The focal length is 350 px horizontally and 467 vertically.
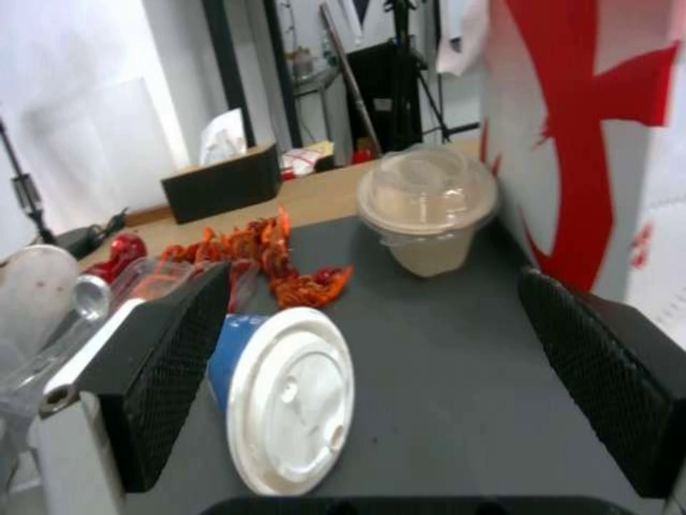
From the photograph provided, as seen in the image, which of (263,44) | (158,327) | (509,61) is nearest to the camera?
(158,327)

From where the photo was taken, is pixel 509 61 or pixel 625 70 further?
pixel 509 61

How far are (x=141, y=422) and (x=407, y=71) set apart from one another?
6.952 ft

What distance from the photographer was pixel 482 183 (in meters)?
0.363

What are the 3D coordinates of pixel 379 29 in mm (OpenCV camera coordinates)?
(268, -1322, 2631)

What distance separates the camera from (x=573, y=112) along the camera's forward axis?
23.2 cm

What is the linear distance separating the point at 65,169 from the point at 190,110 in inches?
13.38

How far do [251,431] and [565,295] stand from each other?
170 mm

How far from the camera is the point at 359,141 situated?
2.908 m

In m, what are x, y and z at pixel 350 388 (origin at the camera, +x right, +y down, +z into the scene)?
(0.005, 0.067, 0.244)

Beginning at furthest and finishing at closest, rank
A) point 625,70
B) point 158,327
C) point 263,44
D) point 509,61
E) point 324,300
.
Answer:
point 263,44
point 324,300
point 509,61
point 625,70
point 158,327

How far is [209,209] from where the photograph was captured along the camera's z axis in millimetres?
747

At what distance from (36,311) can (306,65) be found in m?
1.730

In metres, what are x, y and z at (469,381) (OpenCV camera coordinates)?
(0.098, 0.070, 0.270)

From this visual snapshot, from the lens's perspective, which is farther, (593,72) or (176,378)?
(593,72)

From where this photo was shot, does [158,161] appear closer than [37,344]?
No

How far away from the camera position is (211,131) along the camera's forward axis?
75.4cm

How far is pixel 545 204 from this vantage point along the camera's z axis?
0.285 meters

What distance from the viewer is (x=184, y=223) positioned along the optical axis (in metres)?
0.756

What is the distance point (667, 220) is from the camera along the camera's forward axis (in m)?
0.196

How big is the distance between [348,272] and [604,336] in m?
0.326

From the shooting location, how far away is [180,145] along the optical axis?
0.805 metres

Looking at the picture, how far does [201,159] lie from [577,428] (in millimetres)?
762
